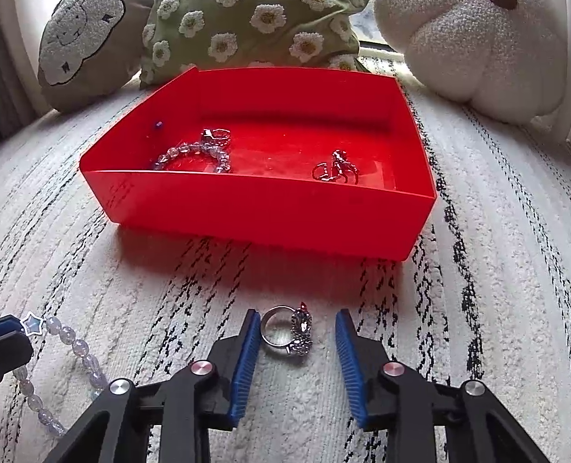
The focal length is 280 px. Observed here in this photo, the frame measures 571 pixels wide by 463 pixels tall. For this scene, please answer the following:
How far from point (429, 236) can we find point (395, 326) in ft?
0.23

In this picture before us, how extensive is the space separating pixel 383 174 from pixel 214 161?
0.14 meters

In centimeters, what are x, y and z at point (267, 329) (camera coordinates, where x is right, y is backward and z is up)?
(-0.9, -12.8, -4.7)

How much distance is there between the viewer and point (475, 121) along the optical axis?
28.6 centimetres

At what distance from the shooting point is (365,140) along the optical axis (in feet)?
0.77

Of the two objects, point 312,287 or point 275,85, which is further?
point 275,85

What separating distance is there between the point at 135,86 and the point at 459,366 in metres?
0.61

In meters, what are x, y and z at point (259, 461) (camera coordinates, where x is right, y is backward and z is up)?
(-0.012, -0.087, -0.097)

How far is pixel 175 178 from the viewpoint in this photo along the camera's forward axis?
12.8 cm

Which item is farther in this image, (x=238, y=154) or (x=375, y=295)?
(x=238, y=154)

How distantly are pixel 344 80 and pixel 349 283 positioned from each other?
19.3cm

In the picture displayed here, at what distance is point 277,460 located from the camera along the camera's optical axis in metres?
0.09

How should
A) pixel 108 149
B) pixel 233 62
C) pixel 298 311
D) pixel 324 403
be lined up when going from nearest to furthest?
pixel 324 403 → pixel 298 311 → pixel 108 149 → pixel 233 62

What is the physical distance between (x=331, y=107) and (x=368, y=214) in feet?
0.56

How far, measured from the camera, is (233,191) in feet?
0.42

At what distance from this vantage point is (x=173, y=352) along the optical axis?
0.400 ft

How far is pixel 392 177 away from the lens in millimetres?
198

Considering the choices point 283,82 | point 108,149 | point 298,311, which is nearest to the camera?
point 298,311

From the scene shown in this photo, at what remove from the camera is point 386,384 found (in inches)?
2.69

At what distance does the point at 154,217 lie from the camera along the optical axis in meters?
0.16

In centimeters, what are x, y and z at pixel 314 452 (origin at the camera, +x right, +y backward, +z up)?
(1.1, -8.9, -9.2)

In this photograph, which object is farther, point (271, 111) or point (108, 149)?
point (271, 111)

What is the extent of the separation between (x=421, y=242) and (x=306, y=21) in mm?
317
